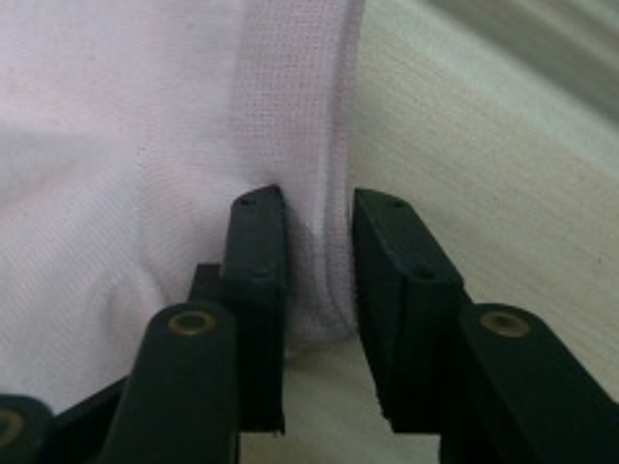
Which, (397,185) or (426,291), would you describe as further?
(397,185)

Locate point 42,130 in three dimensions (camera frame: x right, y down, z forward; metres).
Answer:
(-0.045, -0.017, 0.091)

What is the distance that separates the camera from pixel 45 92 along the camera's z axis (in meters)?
0.091

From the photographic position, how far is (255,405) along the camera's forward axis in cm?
7.6

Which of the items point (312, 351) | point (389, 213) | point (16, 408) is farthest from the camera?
point (312, 351)

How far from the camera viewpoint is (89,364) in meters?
0.093

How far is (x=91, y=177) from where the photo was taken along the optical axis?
0.093m

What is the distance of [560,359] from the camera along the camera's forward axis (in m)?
0.066

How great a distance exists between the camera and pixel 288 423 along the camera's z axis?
0.384 feet

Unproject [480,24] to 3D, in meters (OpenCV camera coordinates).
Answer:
(0.036, -0.044, 0.120)

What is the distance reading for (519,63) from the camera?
4.78 inches

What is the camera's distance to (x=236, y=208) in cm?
8.8

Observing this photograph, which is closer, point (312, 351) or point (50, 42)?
point (50, 42)

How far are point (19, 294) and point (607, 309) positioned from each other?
11.7 cm

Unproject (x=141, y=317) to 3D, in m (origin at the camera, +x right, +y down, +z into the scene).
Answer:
(-0.028, 0.014, 0.094)

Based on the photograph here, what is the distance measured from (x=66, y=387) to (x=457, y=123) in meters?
0.091

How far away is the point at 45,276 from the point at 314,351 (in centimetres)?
5.2

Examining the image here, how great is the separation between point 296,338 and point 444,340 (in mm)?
31

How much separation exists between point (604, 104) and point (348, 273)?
7.3 cm

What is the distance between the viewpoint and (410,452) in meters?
0.120

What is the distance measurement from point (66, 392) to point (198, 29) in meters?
0.065

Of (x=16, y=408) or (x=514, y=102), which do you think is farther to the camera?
(x=514, y=102)

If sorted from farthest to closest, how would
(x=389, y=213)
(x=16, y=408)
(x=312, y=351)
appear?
(x=312, y=351)
(x=389, y=213)
(x=16, y=408)
